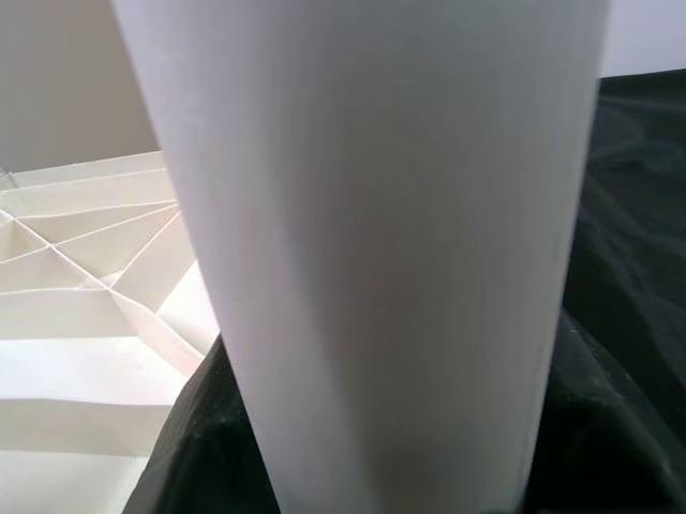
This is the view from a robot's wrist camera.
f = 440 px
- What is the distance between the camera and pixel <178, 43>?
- Roughly 45 millimeters.
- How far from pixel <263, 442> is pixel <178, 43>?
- Roughly 52 millimeters.
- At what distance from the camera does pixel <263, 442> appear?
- Roughly 61 millimeters.
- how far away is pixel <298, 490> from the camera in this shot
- Roughly 61 millimeters.
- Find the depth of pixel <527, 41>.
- Roughly 43 millimeters.
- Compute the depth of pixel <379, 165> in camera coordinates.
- Roughly 46 millimeters.
